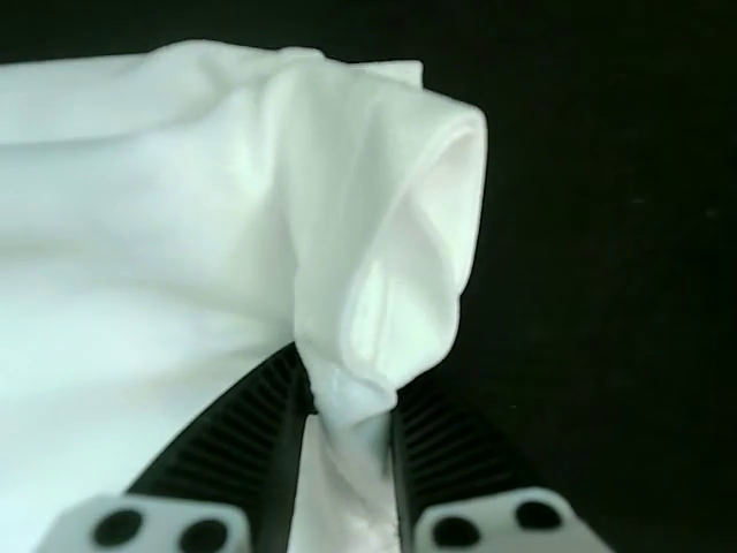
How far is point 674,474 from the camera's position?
0.16 meters

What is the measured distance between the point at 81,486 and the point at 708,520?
0.635 ft

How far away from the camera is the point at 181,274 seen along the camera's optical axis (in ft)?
0.47

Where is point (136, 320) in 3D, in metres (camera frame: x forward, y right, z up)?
(0.143, -0.062, -0.014)

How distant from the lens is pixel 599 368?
14.2 centimetres

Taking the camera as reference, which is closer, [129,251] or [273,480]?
[273,480]

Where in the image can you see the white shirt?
(174, 230)

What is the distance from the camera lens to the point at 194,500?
81 mm

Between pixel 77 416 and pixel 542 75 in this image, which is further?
pixel 77 416

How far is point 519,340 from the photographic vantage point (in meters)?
0.14

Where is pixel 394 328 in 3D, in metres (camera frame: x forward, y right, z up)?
(0.116, 0.007, -0.013)

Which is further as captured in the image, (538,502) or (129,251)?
(129,251)

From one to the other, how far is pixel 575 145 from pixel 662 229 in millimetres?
31

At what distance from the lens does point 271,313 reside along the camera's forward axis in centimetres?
14.3

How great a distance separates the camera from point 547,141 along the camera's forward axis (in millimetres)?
113

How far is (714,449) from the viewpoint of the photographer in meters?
0.15

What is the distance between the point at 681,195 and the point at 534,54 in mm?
47

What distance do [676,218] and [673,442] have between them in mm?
74
